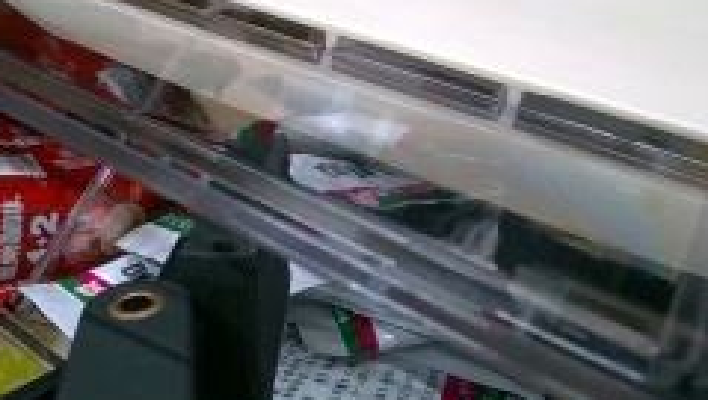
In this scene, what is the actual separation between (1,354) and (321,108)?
0.228 metres

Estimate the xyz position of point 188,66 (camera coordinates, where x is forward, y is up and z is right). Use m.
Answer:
(0.165, 0.035, -0.043)

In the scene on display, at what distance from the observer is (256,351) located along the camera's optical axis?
0.263 ft

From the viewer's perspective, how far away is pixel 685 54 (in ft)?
0.414

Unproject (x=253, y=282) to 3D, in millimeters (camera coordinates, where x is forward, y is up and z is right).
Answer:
(80, -10, -12)

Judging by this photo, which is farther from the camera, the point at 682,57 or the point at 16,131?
the point at 16,131

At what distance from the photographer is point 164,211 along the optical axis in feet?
0.584

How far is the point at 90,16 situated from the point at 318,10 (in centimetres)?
7.7

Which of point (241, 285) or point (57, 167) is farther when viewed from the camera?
point (57, 167)

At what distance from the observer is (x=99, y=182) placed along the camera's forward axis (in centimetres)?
16.4

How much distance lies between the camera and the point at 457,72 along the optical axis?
0.125 meters

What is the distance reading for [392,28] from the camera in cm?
13.9

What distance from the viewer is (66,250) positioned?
0.161 m

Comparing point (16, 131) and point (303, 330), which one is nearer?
point (303, 330)

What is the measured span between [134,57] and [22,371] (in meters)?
0.178

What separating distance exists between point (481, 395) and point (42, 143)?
136 mm

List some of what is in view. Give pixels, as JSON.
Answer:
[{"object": "clear panel", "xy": [309, 226]}]

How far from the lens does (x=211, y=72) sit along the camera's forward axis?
0.163 m
